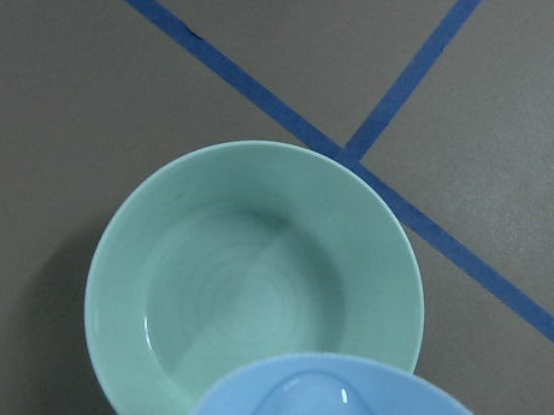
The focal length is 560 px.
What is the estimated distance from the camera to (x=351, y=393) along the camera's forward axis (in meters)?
0.182

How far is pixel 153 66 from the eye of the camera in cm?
25.8

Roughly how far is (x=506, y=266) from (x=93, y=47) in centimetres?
21.7

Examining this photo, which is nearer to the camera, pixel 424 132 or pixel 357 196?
pixel 357 196

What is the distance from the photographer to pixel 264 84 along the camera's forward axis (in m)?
0.265

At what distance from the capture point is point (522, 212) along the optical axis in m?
0.269

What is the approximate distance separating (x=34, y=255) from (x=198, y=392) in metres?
0.089

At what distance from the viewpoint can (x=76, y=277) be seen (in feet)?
0.755

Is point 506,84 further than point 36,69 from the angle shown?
Yes

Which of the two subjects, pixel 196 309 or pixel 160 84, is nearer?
pixel 196 309

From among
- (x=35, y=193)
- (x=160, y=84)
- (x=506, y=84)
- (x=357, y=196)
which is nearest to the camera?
(x=357, y=196)

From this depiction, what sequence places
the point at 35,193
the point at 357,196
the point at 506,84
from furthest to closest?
the point at 506,84 > the point at 35,193 > the point at 357,196

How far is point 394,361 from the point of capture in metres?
0.205

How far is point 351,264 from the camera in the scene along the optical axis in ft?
0.765

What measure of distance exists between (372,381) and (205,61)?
0.537ft

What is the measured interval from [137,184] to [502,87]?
18.7 cm

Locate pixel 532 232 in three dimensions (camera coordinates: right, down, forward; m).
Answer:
(0.123, 0.012, 0.267)

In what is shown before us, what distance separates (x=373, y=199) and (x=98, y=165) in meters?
0.120

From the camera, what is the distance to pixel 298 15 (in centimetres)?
27.6

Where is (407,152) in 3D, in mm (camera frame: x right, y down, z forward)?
(62, -26, 267)

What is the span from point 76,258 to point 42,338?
3.5cm

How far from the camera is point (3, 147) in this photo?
239 millimetres

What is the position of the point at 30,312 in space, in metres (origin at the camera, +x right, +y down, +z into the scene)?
(-0.100, 0.043, 0.224)
